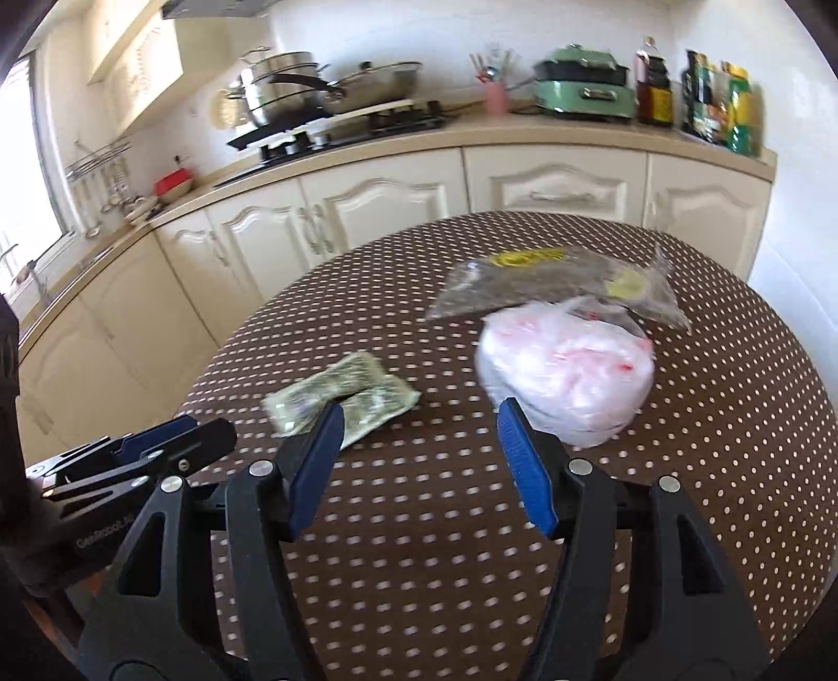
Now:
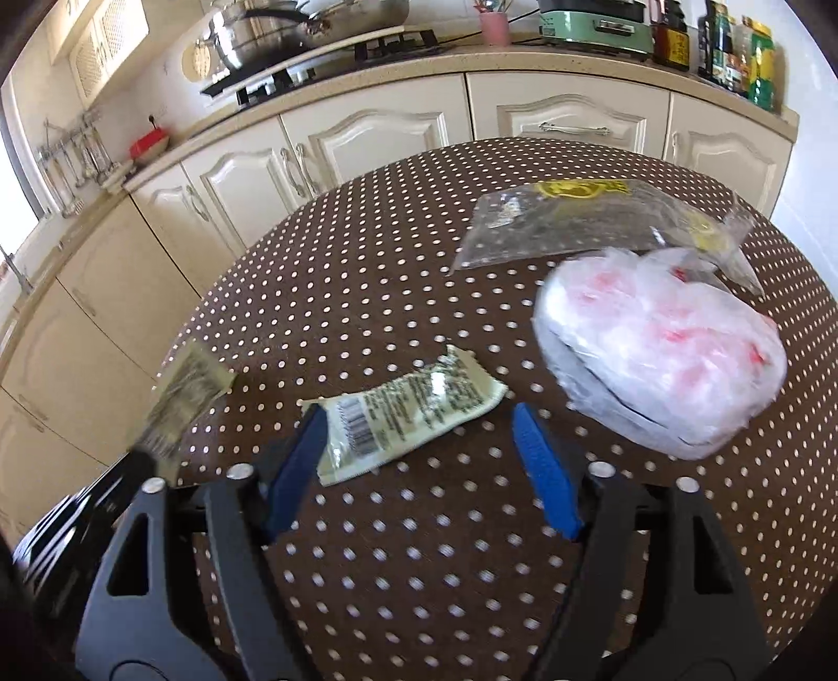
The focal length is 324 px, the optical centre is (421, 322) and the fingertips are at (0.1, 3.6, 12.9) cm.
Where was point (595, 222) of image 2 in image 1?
[528, 283]
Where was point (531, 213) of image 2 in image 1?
[486, 278]
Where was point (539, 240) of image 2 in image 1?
[490, 297]
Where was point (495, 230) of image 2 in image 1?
[460, 291]
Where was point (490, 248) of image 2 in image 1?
[455, 304]
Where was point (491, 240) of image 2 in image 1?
[456, 298]
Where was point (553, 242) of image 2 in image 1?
[499, 299]
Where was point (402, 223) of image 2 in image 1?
[394, 285]
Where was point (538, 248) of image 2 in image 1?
[488, 303]
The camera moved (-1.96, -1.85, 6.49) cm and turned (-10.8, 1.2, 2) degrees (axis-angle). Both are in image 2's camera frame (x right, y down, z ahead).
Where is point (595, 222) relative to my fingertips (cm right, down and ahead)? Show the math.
Match in image 1: (528, 283)
Lens distortion: too large to triangulate
Depth by eye ≈ 13.8 cm
Right of the camera ≈ 8.6 cm
Down from the camera ≈ -4.9 cm
From the fingertips = (right, down, depth) − fingertips = (8.6, -4.9, 13.8) − (0.1, 3.6, 12.9) = (8.5, -8.5, 0.9) cm
Would closing now pinch that exact spot? no
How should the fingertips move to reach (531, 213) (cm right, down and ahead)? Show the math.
Match in image 1: (486, 278)
Lens distortion: too large to triangulate
Depth by eye ≈ 15.4 cm
Right of the camera ≈ 5.7 cm
Down from the camera ≈ -5.6 cm
From the fingertips = (right, down, depth) − fingertips = (5.7, -5.6, 15.4) − (0.1, 3.6, 12.9) = (5.6, -9.2, 2.5) cm
Would closing now pinch that exact spot? no
